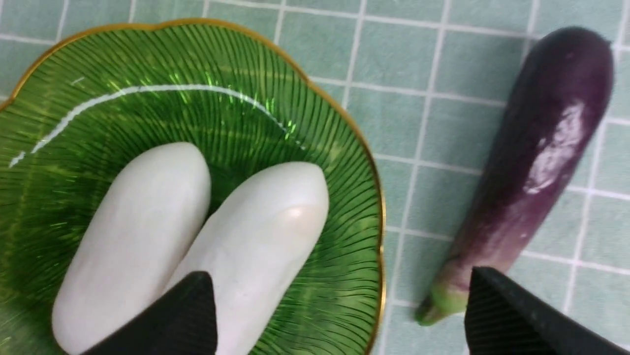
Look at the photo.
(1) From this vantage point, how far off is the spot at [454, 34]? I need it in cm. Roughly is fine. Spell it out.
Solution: Twenty-five centimetres.
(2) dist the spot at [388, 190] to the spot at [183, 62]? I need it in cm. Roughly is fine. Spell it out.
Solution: Thirteen centimetres.
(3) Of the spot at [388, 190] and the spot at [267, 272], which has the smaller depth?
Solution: The spot at [267, 272].
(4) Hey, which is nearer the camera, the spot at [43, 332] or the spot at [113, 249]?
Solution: The spot at [113, 249].
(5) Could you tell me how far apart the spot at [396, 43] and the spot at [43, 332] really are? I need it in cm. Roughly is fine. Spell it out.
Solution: Twenty-seven centimetres.
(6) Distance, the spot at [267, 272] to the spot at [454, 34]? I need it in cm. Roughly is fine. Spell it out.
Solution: Seventeen centimetres.
